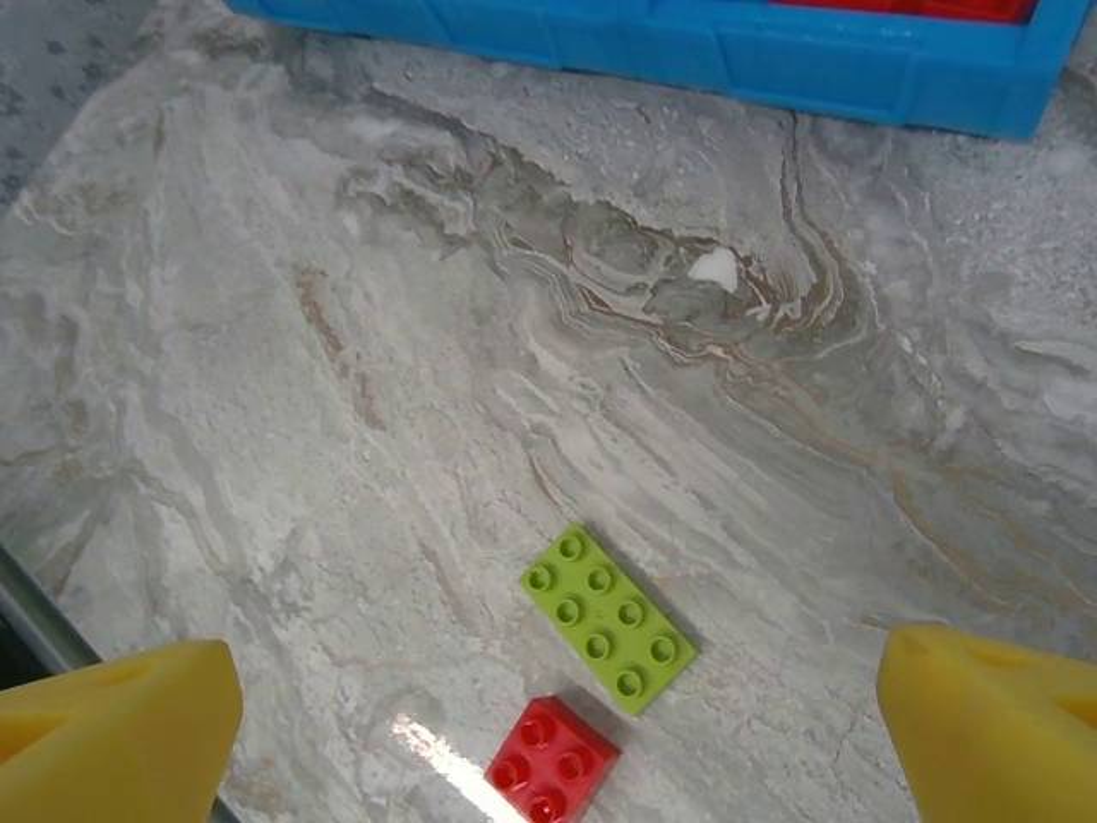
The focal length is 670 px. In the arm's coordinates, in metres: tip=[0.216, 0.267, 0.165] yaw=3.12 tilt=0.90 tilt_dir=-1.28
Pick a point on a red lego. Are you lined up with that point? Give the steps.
Red lego: pixel (554, 762)
Spot straight below the gripper: (721, 679)
Gap right in the picture: about -0.052 m
Gap up in the picture: about -0.024 m
Picture right, in the arm's axes = (cos(yaw), sin(yaw)) = (cos(3.12), sin(3.12)) = (-1.000, 0.022)
Picture up, in the arm's axes = (-sin(yaw), cos(yaw)) = (-0.022, -1.000)
Move = gap right * picture right + gap up * picture up = -0.052 * (-1.000, 0.022) + (-0.024) * (-0.022, -1.000) = (0.053, 0.023) m
New position = tip + move = (0.216, 0.267) + (0.053, 0.023) = (0.269, 0.290) m
Distance to move = sqrt(0.053^2 + 0.023^2) = 0.058 m
Lined up (within 0.02 m)? 0.058 >= 0.02, so no
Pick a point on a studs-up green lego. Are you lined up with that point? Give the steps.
Studs-up green lego: pixel (635, 650)
Spot straight below the gripper: (721, 679)
Gap right in the picture: about -0.027 m
Gap up in the picture: about 0.009 m
Picture right, in the arm's axes = (cos(yaw), sin(yaw)) = (cos(3.12), sin(3.12)) = (-1.000, 0.022)
Picture up, in the arm's axes = (-sin(yaw), cos(yaw)) = (-0.022, -1.000)
Move = gap right * picture right + gap up * picture up = -0.027 * (-1.000, 0.022) + 0.009 * (-0.022, -1.000) = (0.027, -0.010) m
New position = tip + move = (0.216, 0.267) + (0.027, -0.010) = (0.243, 0.257) m
Distance to move = sqrt(0.027^2 + (-0.010)^2) = 0.029 m
Lined up (within 0.02 m)? 0.029 >= 0.02, so no
